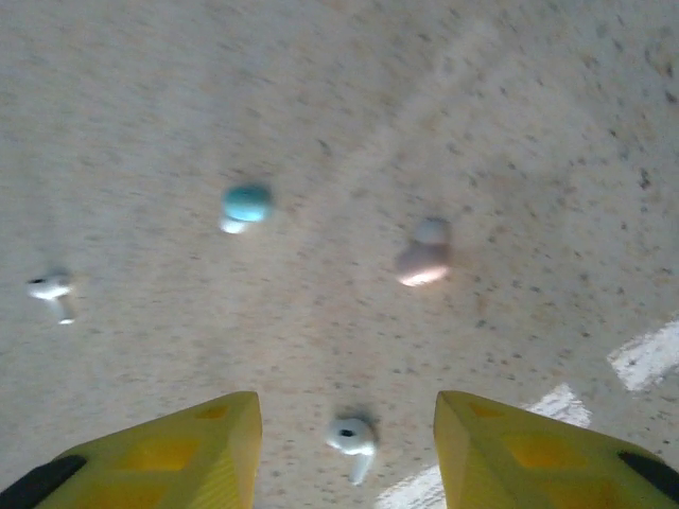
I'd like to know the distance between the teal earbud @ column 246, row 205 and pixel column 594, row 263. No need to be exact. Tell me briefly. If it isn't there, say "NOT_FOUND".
Roughly 140 millimetres.
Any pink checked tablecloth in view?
No.
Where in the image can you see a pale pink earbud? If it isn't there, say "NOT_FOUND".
column 424, row 260
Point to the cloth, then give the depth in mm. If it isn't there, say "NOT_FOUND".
NOT_FOUND
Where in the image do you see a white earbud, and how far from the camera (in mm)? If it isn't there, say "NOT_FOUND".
column 350, row 435, 192 millimetres
